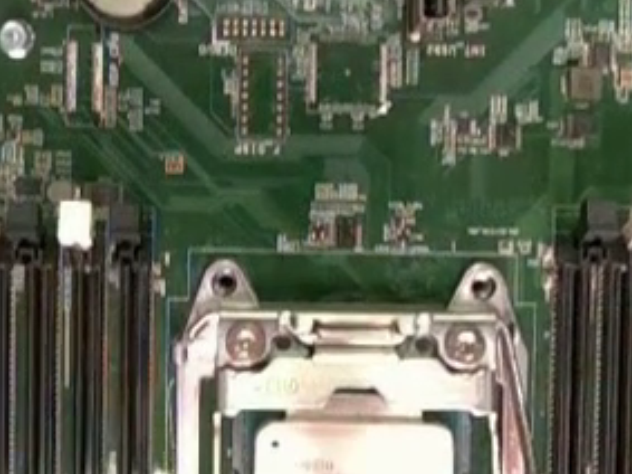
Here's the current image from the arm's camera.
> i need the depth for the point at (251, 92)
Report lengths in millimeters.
192 millimeters
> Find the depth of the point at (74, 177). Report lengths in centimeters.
19.0 centimeters
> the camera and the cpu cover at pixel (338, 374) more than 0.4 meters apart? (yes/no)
No
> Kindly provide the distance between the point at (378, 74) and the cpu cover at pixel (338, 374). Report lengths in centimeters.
6.5 centimeters
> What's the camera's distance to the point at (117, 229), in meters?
0.173 meters
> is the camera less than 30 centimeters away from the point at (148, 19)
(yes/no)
Yes
